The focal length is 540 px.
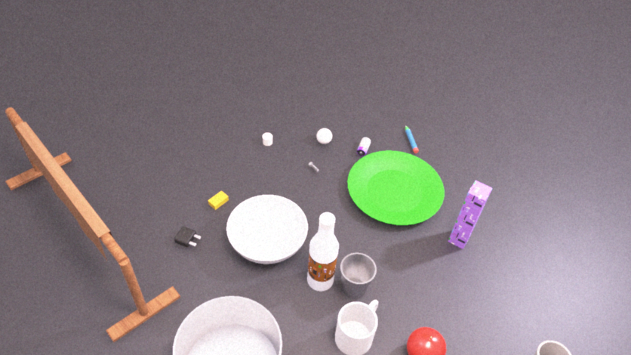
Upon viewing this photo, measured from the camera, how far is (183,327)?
1038 millimetres

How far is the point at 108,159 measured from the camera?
1444 mm

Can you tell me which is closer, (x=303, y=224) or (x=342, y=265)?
(x=342, y=265)

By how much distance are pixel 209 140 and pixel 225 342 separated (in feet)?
1.954

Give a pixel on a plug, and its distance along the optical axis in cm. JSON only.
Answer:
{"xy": [186, 236], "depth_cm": 127.3}

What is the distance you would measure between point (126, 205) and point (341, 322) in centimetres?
61.0

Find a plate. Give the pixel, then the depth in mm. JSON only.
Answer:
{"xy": [395, 187], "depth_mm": 1428}

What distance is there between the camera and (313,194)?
55.24 inches

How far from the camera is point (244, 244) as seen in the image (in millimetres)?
1281

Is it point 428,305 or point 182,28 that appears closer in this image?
point 428,305

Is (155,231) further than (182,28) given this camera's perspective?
No

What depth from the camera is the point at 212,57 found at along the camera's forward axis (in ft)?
5.755

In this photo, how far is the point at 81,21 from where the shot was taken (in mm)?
1848

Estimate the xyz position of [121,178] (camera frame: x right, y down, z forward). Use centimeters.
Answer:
(-50.2, 0.3, 140.4)

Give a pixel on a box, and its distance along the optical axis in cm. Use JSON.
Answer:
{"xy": [469, 214], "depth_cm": 122.6}

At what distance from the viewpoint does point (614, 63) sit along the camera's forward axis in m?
1.845

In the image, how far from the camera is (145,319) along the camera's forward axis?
3.762ft

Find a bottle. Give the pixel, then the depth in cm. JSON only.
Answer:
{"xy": [323, 254], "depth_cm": 111.4}

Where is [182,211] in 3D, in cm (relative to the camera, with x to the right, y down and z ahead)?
(-33.0, 8.5, 134.5)

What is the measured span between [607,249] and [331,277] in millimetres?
696

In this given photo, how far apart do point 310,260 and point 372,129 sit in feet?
1.808
